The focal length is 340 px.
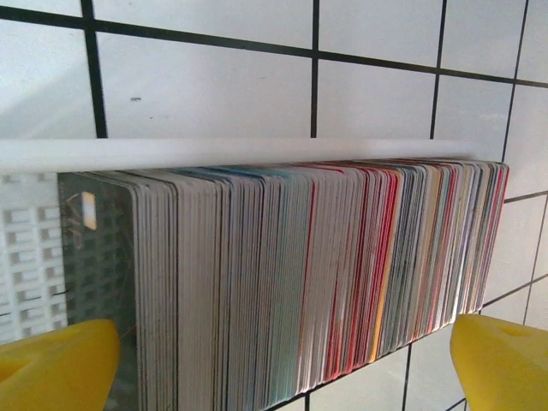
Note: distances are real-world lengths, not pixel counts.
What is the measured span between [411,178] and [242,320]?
0.285 feet

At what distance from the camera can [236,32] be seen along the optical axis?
14.5 centimetres

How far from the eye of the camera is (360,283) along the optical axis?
133 millimetres

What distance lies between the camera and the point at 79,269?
116mm

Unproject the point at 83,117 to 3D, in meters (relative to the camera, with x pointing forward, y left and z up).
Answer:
(0.122, 0.069, 0.033)

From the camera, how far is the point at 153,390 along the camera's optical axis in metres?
0.09

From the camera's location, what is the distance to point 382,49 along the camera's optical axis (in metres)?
0.19

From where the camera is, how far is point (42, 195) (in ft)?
0.40

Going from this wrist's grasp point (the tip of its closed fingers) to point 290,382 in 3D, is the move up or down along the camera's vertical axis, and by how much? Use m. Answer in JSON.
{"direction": "down", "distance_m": 0.029}

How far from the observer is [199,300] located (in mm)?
97

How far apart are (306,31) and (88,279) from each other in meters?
0.14

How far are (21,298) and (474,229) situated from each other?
20.2 centimetres

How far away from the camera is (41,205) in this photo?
12.1 cm

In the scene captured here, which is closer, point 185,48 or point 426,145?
point 185,48

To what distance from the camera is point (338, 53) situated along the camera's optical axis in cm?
17.5

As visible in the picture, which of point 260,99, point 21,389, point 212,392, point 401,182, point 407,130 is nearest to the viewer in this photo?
point 21,389

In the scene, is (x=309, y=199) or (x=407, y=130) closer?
(x=309, y=199)

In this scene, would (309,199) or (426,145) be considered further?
(426,145)

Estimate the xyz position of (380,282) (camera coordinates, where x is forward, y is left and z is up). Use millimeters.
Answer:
(139, -44, -30)

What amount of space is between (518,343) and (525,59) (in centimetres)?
29.0

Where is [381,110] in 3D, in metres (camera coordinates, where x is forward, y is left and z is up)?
(0.198, -0.063, 0.058)

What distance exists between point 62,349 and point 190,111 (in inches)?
3.92

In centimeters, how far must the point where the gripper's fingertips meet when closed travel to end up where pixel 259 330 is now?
2.0

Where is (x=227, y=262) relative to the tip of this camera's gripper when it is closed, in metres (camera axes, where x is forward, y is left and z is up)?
(0.008, 0.016, 0.019)

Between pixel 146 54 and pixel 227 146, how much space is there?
0.159 ft

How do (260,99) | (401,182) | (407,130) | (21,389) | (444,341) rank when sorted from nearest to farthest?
(21,389) < (401,182) < (260,99) < (407,130) < (444,341)

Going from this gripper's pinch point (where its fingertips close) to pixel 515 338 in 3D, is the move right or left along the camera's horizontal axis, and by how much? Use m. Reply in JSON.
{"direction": "right", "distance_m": 0.049}
